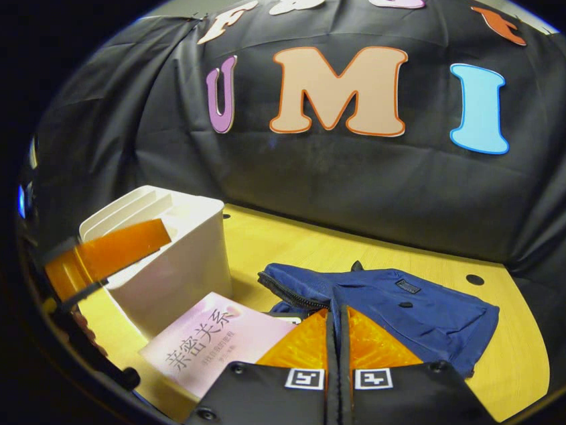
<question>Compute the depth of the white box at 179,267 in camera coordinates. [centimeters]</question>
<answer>It's roughly 27.5 centimeters from the lens.</answer>
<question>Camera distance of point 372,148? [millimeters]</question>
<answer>That's 542 millimeters.</answer>
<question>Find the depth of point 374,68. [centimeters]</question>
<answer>That's 41.8 centimeters.</answer>
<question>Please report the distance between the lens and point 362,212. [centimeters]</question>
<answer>The depth is 63.9 centimeters.</answer>
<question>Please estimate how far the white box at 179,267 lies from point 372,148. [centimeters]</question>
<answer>56.4 centimeters or so.</answer>
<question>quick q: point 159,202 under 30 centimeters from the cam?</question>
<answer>No.</answer>
